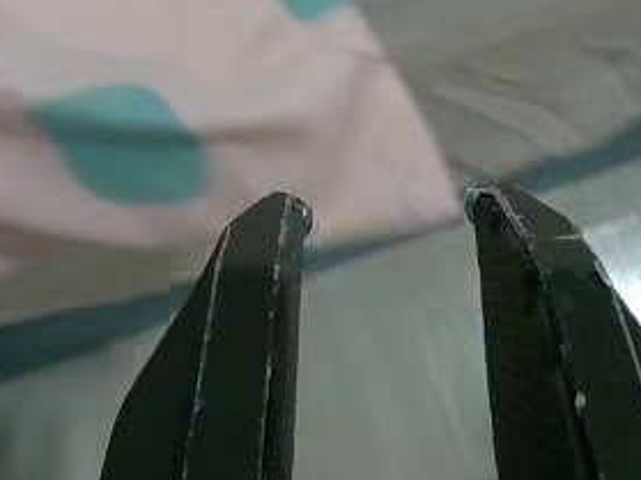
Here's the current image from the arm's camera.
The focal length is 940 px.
> How far away from the viewer does point column 488, row 240 sit in m? A rough figure will do. Format: JSON
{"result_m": 0.11}
> From point column 359, row 76, how far is point column 198, row 177 in m? A rough figure will do. Format: JSON
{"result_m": 0.05}
> Give the depth of point column 359, row 76 relative to the camera. In m, please. A rough figure will do. Format: JSON
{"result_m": 0.22}
> I'm trying to tell which is farther from the camera, point column 99, row 111 or point column 483, row 93. Format: JSON
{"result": "point column 483, row 93"}
> Which has the lower depth value, point column 198, row 177 or point column 580, row 17? Format: JSON
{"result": "point column 198, row 177"}
> Estimate the distance from the camera to point column 554, row 17. In m, please. A rough figure will do. Format: JSON
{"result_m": 0.33}
